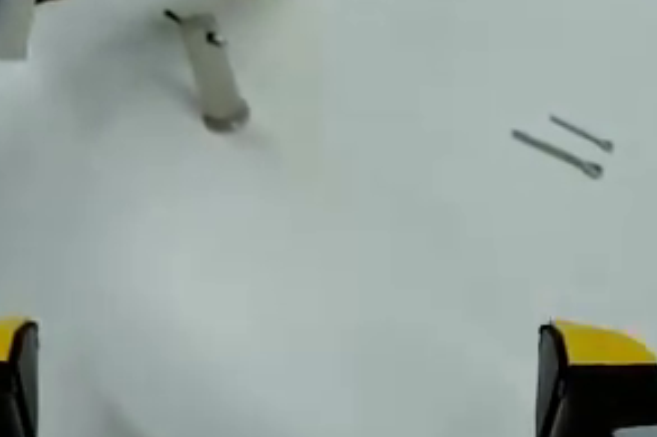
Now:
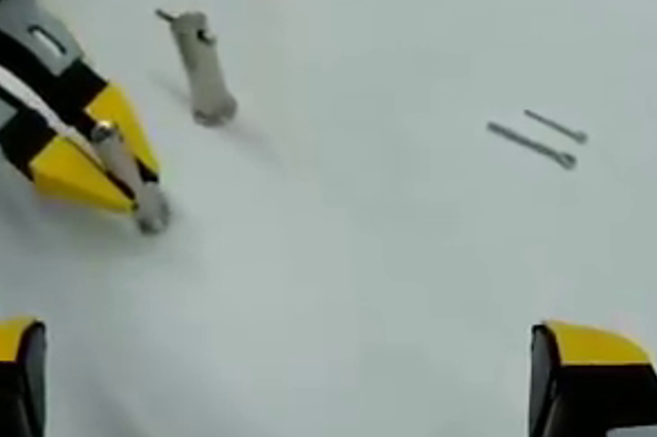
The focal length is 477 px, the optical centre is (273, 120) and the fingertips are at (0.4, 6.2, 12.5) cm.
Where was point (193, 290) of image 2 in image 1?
[198, 290]
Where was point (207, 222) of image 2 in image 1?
[215, 225]
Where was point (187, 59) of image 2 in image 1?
[196, 62]
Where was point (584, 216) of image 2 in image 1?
[607, 226]
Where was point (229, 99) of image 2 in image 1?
[241, 104]
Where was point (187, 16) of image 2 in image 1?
[196, 18]
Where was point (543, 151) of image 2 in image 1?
[568, 159]
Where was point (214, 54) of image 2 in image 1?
[225, 57]
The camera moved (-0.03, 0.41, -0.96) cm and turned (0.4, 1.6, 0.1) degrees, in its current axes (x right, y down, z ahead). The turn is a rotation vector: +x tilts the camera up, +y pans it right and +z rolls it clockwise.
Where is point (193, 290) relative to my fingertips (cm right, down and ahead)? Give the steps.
Same point in image 1: (198, 290)
Lens distortion: too large to triangulate
Estimated depth ≈ 19.9 cm
Right of the camera ≈ -3.5 cm
Down from the camera ≈ 7.5 cm
From the fingertips = (right, down, depth) − fingertips = (-3.5, 7.5, 19.9) − (0.4, 6.2, 12.5) = (-3.9, 1.3, 7.4) cm
Is that point where the fingertips would close? no
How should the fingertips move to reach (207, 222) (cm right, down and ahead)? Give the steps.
Same point in image 1: (215, 225)
Lens distortion: small
Without the rotation = (215, 225) rotated by (-0.4, -1.6, -0.1) degrees = (202, 229)
Shift in y = 229 − 222 = 7 px, too small to triangulate
Estimated depth ≈ 22.5 cm
Right of the camera = (x − centre x) × depth ÷ focal length = (207 − 273) × 22.5 ÷ 477 = -3.1 cm
Down from the camera = (y − centre y) × depth ÷ focal length = (222 − 120) × 22.5 ÷ 477 = 4.8 cm
From the fingertips = (right, down, depth) − fingertips = (-3.1, 4.8, 22.5) − (0.4, 6.2, 12.5) = (-3.5, -1.4, 10.0) cm
Is that point where the fingertips would close? no
